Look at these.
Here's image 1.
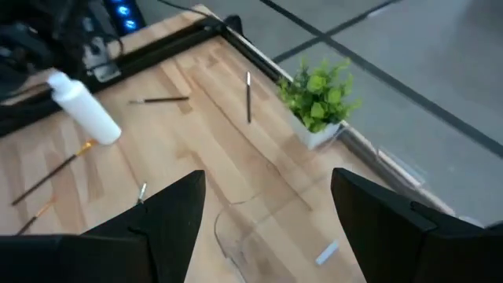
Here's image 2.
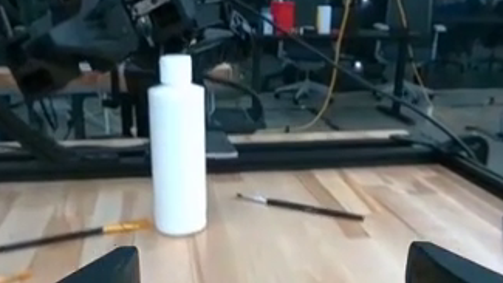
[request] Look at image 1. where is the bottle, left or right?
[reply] Left
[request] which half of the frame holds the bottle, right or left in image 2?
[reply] Left
